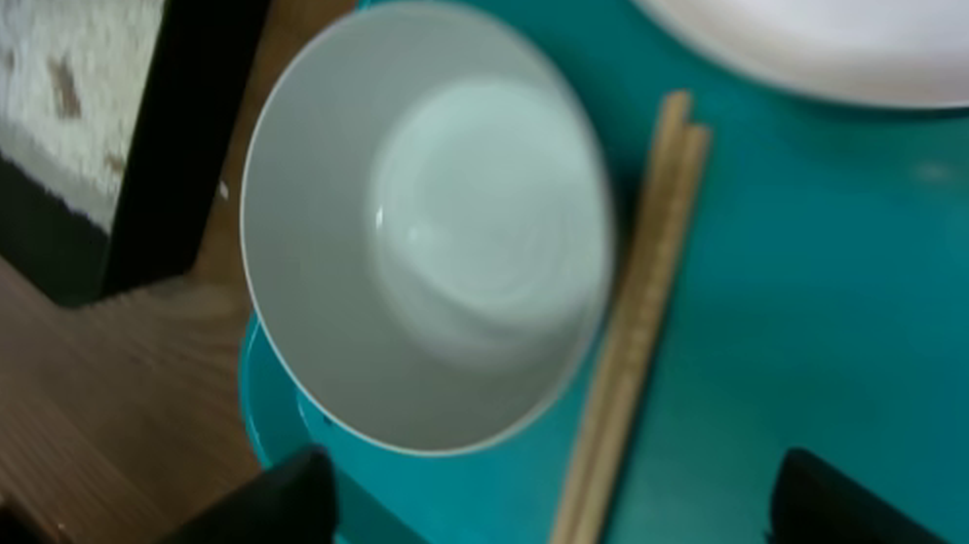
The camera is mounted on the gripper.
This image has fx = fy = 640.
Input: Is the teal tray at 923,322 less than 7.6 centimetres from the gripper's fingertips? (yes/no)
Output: No.
